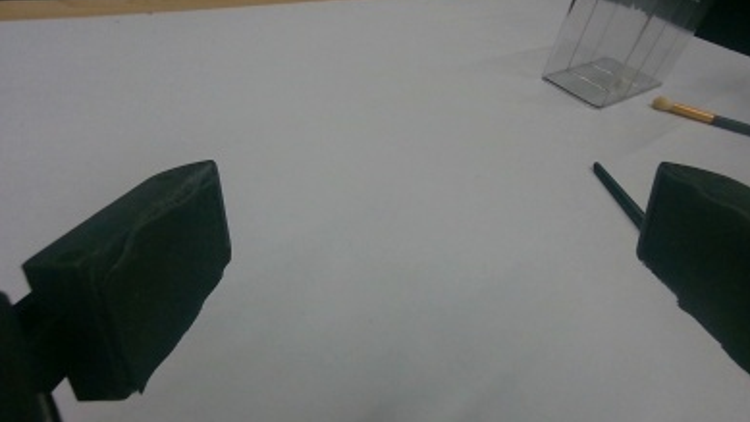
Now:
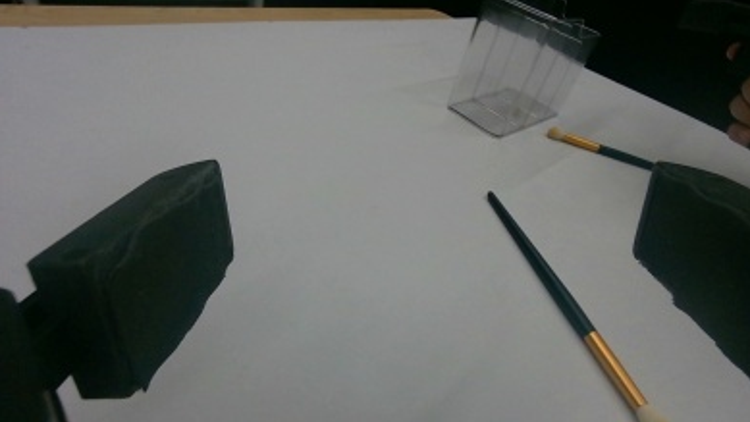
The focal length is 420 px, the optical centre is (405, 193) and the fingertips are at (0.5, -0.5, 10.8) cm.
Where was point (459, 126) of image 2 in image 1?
[555, 97]
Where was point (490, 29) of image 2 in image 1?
out of view
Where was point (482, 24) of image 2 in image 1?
out of view
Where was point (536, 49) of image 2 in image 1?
[646, 11]
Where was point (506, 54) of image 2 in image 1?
[605, 21]
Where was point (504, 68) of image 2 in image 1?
[602, 36]
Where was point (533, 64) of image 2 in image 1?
[641, 28]
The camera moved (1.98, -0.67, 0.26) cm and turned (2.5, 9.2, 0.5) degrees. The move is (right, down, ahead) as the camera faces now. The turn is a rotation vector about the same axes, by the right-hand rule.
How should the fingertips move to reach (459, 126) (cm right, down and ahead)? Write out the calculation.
In image 1: (555, 97)
Lens distortion: small
Corrected for the turn = (555, 97) rotated by (-2.5, -9.2, -0.5) degrees = (481, 119)
Parallax in x = 481 - 459 = 22 px
Pixels from centre = 481 - 405 = 76 px
Depth = (focal length * move right - pixels from centre * move ahead) / parallax = (420 * 1.98 - 76 * 0.26) / 22 = (831.6 - 19.76) / 22 = 811.84 / 22 = 36.9 cm
Right of the camera = (x - centre x) * depth / focal length = (459 - 405) * 36.9 / 420 = 4.7 cm
Down from the camera = (y - centre y) * depth / focal length = (126 - 193) * 36.9 / 420 = -5.9 cm
Offset = (right, down, depth) - fingertips = (4.7, -5.9, 36.9) - (0.5, -0.5, 10.8) = (4.2, -5.4, 26.1) cm
Between the fingers? no
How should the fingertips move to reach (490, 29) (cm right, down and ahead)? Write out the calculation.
In image 1: out of view, so can't triangulate
Depth by eye ~ 33.2 cm
Right of the camera = (x - centre x) * depth / focal length = (490 - 405) * 33.2 / 420 = 6.7 cm
Down from the camera = (y - centre y) * depth / focal length = (29 - 193) * 33.2 / 420 = -13.0 cm
Offset = (right, down, depth) - fingertips = (6.7, -13.0, 33.2) - (0.5, -0.5, 10.8) = (6.2, -12.5, 22.4) cm
Between the fingers? no
